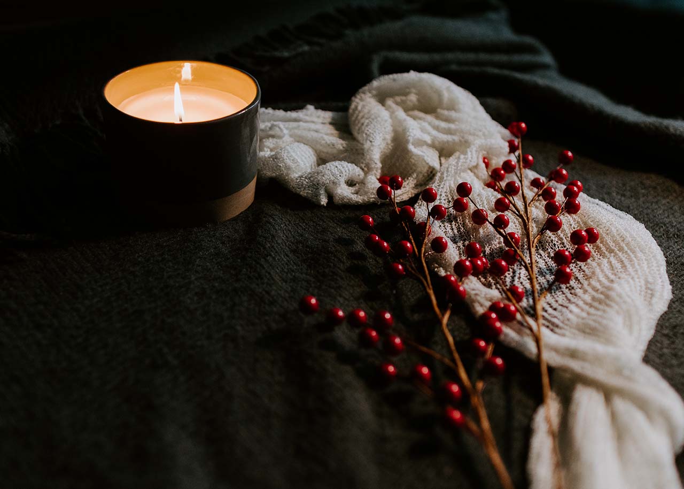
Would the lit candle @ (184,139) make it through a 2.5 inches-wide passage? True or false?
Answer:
false
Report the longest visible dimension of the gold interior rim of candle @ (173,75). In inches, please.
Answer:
~3.5 inches
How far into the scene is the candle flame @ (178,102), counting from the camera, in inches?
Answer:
~16.5 inches
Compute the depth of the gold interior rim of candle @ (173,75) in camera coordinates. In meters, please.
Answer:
~0.453 meters
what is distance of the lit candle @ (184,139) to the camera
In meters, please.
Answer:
~0.384 meters
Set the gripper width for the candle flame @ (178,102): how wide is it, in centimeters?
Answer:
~0.5 centimeters
